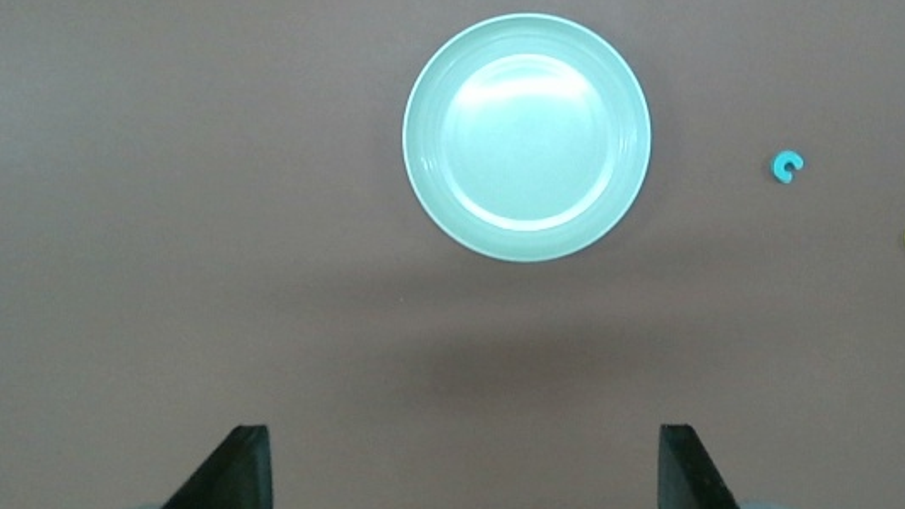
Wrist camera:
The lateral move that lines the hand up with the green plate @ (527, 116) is 1 in to the right.
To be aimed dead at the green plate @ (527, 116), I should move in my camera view up.
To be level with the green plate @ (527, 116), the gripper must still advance 15 in.
